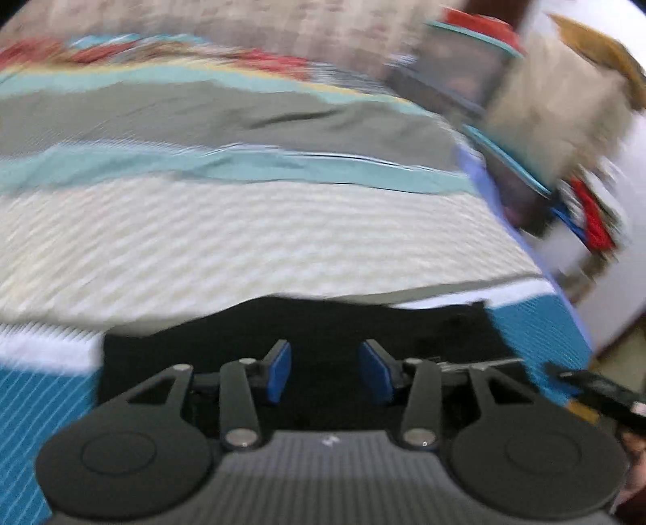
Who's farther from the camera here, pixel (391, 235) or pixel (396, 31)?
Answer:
Pixel (396, 31).
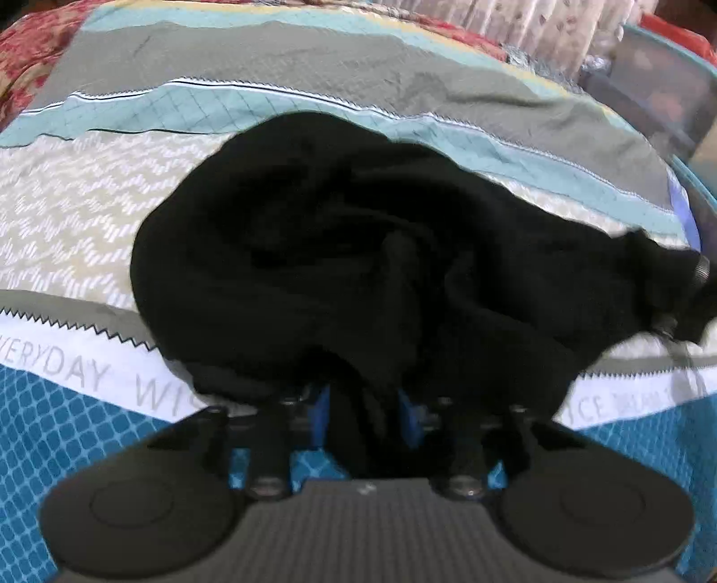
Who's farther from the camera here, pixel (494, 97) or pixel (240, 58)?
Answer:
Pixel (494, 97).
